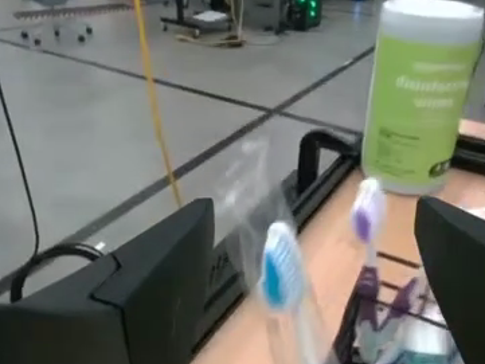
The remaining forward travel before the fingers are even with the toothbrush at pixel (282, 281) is 0.019 meters.
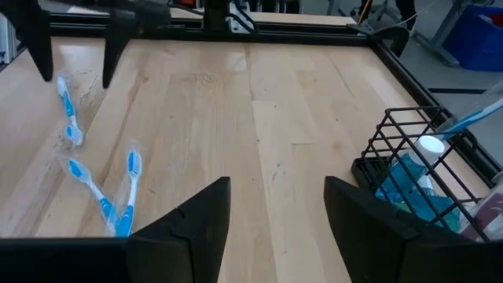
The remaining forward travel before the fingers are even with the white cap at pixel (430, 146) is 0.118 meters.
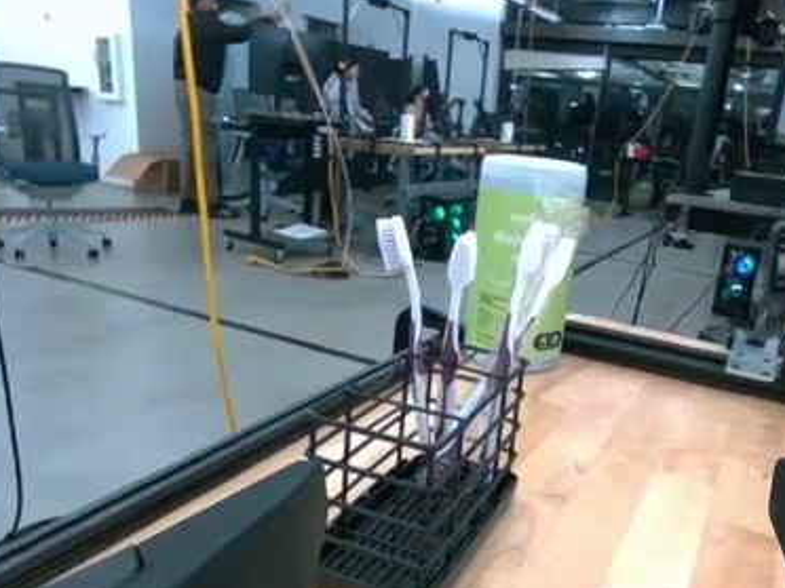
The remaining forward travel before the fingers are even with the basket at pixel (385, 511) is 0.269 meters.
